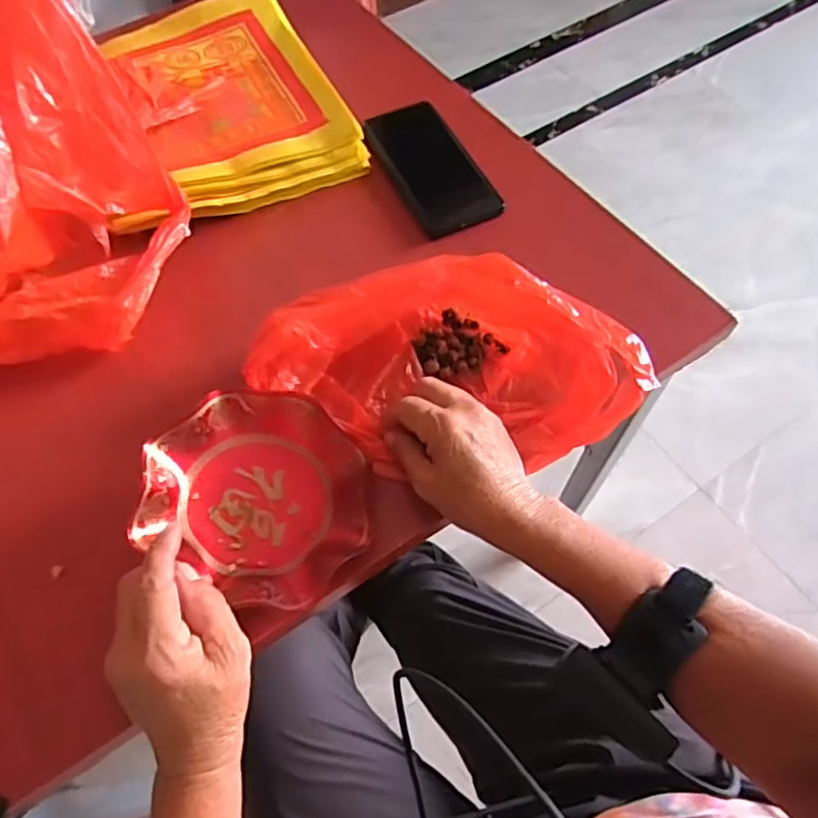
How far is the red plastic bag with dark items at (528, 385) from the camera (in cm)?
42.7
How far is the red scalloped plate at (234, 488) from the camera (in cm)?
38.6
